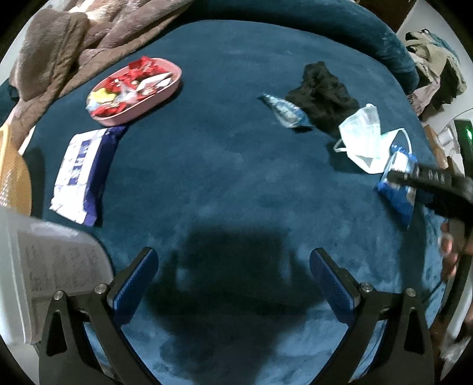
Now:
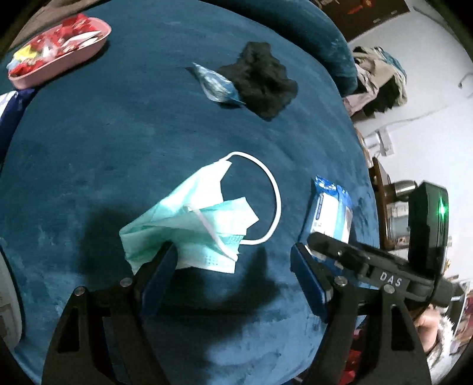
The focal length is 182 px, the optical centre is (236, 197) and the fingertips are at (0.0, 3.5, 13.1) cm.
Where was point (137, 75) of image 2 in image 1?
[218, 109]
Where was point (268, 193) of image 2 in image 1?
[342, 207]
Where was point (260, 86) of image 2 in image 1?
[325, 107]
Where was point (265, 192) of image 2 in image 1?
[339, 206]
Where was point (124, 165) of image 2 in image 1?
[222, 186]
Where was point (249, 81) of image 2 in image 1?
[315, 104]
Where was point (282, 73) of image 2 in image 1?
[342, 92]
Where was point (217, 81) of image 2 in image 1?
[288, 109]
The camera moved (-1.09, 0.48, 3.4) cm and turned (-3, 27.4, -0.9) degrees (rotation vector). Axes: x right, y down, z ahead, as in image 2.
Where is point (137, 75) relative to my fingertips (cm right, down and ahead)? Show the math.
Match in image 1: (218, 109)
Lens distortion: too large to triangulate
Depth by eye ≈ 13.6 cm
Right of the camera ≈ -10.2 cm
Down from the camera ≈ -12.6 cm
From the fingertips = (right, down, depth) - fingertips = (-10.2, -12.6, 13.6) - (0.0, 3.5, 13.1) = (-10.2, -16.1, 0.5) cm
Between the fingers? no
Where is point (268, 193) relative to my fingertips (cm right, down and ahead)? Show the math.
Match in image 1: (342, 207)
Lens distortion: too large to triangulate
Depth by eye ≈ 17.7 cm
Right of the camera = (x - centre x) × depth / focal length = (268 - 236) × 17.7 / 182 = 3.1 cm
Down from the camera = (y - centre y) × depth / focal length = (193 - 197) × 17.7 / 182 = -0.4 cm
From the fingertips = (right, down, depth) - fingertips = (3.1, -0.4, 17.7) - (0.0, 3.5, 13.1) = (3.1, -3.9, 4.6) cm
Between the fingers? no
